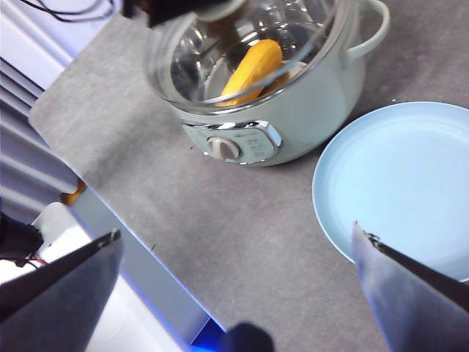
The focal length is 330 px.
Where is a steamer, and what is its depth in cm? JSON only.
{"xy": [308, 111], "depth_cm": 34.5}
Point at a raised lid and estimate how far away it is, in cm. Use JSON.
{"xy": [183, 65], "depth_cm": 43.1}
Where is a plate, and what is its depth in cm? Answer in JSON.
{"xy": [400, 183], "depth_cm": 36.0}
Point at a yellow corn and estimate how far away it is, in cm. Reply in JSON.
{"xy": [250, 70], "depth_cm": 41.0}
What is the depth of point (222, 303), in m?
0.388
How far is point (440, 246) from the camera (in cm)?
32.1
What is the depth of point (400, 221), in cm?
34.4
